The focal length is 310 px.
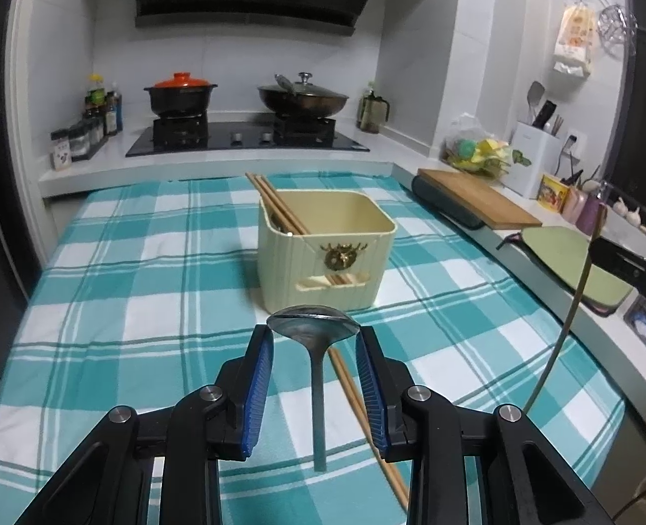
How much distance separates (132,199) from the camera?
0.59m

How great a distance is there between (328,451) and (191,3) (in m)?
1.29

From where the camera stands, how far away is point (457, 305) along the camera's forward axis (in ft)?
1.51

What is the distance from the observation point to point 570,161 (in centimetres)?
76.6

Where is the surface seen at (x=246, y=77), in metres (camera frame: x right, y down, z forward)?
(-0.310, -0.761, 1.081)

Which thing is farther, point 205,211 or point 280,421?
point 205,211

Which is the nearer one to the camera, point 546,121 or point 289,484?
point 289,484

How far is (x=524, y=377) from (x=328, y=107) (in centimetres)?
93.4

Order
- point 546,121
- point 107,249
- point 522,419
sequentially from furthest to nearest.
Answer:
point 546,121 > point 107,249 > point 522,419

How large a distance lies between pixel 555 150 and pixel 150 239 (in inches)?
47.19

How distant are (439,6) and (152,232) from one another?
3.902ft

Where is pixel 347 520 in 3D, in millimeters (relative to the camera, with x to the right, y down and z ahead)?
(24, 221, 195)

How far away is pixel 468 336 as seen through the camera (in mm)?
405

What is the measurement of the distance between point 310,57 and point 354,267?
3.793 feet

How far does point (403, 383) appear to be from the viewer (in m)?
0.09

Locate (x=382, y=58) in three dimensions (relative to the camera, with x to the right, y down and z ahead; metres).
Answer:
(0.283, -0.929, 1.172)

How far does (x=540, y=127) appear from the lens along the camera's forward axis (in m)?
0.78

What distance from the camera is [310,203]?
443 millimetres

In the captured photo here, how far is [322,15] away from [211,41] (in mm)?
452

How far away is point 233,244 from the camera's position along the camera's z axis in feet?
1.68

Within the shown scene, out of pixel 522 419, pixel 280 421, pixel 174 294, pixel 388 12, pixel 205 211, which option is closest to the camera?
pixel 522 419

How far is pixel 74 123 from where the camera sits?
2.307ft

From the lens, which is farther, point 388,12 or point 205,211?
point 388,12
